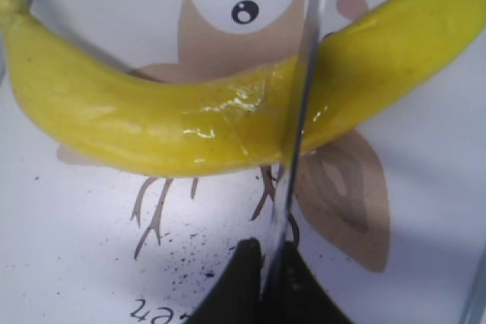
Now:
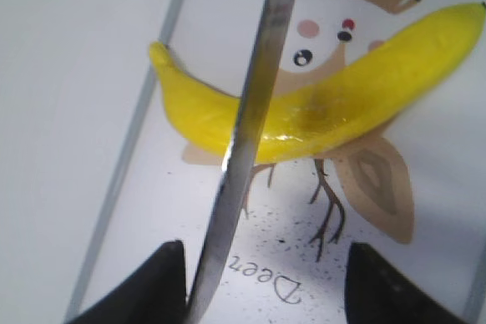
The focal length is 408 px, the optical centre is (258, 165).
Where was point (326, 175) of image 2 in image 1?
[274, 180]
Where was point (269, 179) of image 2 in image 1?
[193, 185]
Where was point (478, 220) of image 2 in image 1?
[467, 237]
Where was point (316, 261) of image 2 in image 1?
hidden
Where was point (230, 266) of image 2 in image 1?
[133, 314]
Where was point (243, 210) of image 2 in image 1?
[153, 231]
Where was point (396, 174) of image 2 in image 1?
[368, 177]
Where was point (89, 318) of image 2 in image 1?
on the gripper
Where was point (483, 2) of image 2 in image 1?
out of view
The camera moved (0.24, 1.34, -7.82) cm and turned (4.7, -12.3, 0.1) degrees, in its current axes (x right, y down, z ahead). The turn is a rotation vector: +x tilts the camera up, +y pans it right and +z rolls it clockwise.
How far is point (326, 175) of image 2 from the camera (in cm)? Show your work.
In image 1: (274, 180)
Lens distortion: small
With the camera's turn undone = (274, 180) rotated by (-4.7, 12.3, -0.1) degrees = (364, 215)
Disparity in y = 215 - 175 = 40 px
Pixels from centre = 215 - 165 = 50 px
Depth = (focal length × move down - pixels from centre × move ahead) / disparity = (408 × 1.34 - 50 × (-7.82)) / 40 = (546.72 - (-391)) / 40 = 937.72 / 40 = 23.4 cm
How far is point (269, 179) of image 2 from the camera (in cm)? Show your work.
In image 1: (193, 185)
Lens distortion: small
With the camera's turn undone = (193, 185) rotated by (-4.7, 12.3, -0.1) degrees = (281, 219)
Disparity in y = 219 - 179 = 40 px
Pixels from centre = 219 - 165 = 54 px
Depth = (focal length × move down - pixels from centre × move ahead) / disparity = (408 × 1.34 - 54 × (-7.82)) / 40 = (546.72 - (-422.28)) / 40 = 969 / 40 = 24.2 cm
